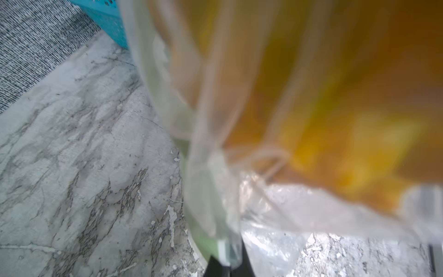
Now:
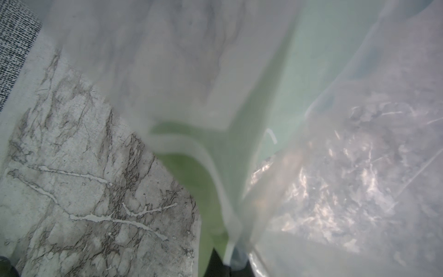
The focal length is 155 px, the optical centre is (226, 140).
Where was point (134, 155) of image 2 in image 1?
[96, 216]
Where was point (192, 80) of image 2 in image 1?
[161, 146]
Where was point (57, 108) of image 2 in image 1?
[10, 173]
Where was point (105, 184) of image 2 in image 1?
[52, 253]
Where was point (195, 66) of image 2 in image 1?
[164, 136]
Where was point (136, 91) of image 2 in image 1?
[108, 155]
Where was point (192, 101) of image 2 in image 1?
[159, 163]
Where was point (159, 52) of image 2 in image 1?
[134, 125]
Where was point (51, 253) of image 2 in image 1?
out of view
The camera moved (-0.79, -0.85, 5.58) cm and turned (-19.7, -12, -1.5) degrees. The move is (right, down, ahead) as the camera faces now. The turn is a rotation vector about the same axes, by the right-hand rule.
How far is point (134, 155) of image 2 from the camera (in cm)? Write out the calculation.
Match in image 1: (96, 216)
Lens distortion: small, but non-square pixels can throw off triangulation
Depth ≈ 20.0 cm
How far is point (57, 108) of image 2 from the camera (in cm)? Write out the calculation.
Match in image 1: (10, 173)
Lens distortion: small
Corrected for the turn = (10, 173) rotated by (19.7, 12, 1.5) degrees = (85, 114)
Disparity in x = 85 - 57 = 28 px
Pixels from centre = 85 - 226 = -141 px
Depth = (focal length × move right - pixels from centre × move ahead) / disparity = (155 × (-0.79) - (-141) × 5.58) / 28 = (-122.45 - (-786.78)) / 28 = 664.33 / 28 = 23.7 cm
